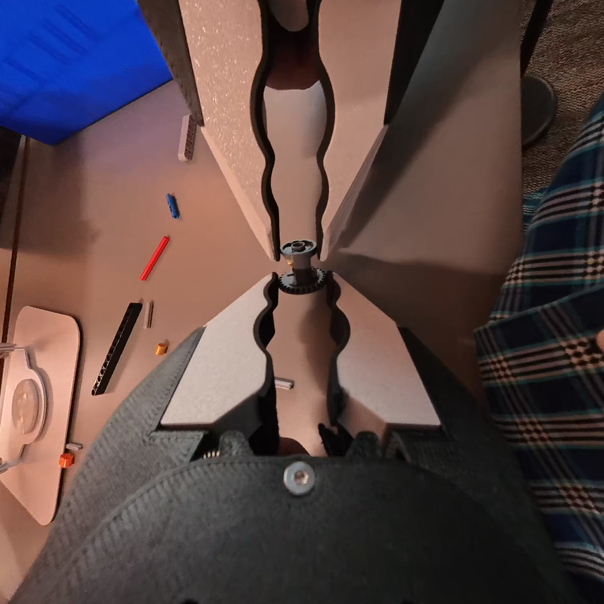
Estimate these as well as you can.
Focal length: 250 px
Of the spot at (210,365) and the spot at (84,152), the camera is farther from the spot at (84,152).
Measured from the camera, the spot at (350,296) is 0.111 m away.
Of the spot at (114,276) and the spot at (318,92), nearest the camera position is the spot at (318,92).
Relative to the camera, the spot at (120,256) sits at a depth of 0.255 m.
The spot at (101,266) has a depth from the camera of 0.268 m.
